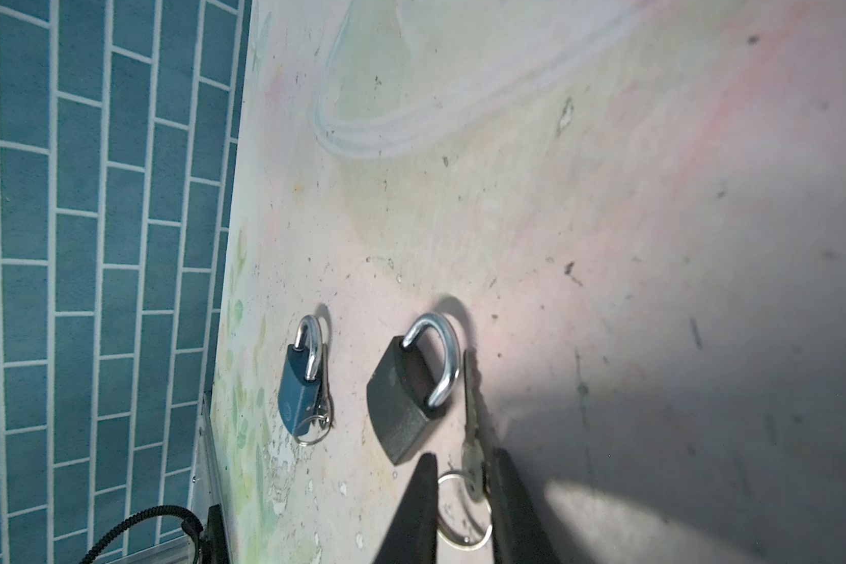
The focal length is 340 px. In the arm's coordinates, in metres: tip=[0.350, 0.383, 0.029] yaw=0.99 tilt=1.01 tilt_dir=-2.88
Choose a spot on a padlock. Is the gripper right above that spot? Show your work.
Padlock: at (405, 397)
Spot straight below the gripper: (483, 459)
Gap right in the picture ≈ -0.024 m
Gap up in the picture ≈ 0.014 m
Picture right, in the arm's axes = (cos(yaw), sin(yaw)) = (cos(0.99), sin(0.99)) = (0.549, 0.836)
Picture up, in the arm's axes = (-sin(yaw), cos(yaw)) = (-0.836, 0.549)
Move = gap right · picture right + gap up · picture up = -0.024 · (0.549, 0.836) + 0.014 · (-0.836, 0.549) = (-0.025, -0.012) m
New position = tip + move = (0.350, 0.383) + (-0.025, -0.012) = (0.325, 0.371) m
Distance to move = √((-0.025)² + (-0.012)²) = 0.028 m
Lined up (within 0.02 m)? 0.028 ≥ 0.02, so no
